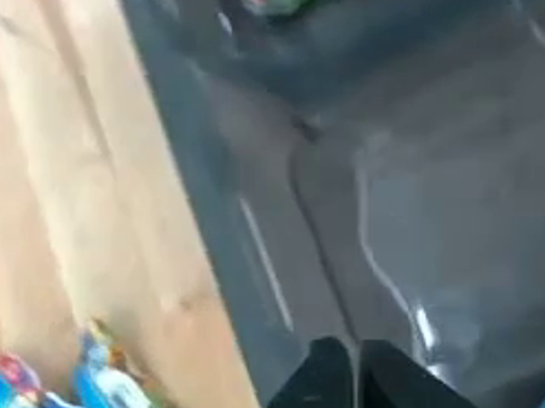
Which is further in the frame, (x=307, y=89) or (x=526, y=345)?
(x=307, y=89)

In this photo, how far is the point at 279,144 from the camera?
1.083 feet

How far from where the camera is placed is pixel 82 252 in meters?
0.361

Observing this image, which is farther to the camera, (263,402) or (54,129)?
(54,129)

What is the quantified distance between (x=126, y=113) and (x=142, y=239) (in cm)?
6.5

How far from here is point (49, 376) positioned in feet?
1.159

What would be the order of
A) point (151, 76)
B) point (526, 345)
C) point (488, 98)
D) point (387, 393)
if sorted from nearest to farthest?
point (387, 393), point (526, 345), point (488, 98), point (151, 76)

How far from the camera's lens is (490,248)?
291 mm

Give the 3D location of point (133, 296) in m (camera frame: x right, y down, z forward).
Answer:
(-0.066, 0.045, 0.346)

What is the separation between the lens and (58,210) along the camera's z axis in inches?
14.63

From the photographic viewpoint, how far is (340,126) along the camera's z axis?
1.064 feet

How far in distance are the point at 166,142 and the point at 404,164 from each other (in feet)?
0.388

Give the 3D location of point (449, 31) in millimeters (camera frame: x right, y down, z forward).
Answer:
(74, -71, 303)

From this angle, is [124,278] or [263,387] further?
[124,278]

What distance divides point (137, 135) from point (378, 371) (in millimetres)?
290

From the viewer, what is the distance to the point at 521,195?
0.291 meters

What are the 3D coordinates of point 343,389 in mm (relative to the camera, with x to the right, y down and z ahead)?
(9, 22, 85)

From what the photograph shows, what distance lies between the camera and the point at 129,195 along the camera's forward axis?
14.11 inches

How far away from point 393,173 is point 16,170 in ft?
0.659

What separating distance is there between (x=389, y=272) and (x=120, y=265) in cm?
13.3

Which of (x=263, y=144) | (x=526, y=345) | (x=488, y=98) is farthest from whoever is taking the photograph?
(x=263, y=144)

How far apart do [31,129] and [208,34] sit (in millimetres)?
111

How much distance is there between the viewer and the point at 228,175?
34.0 centimetres
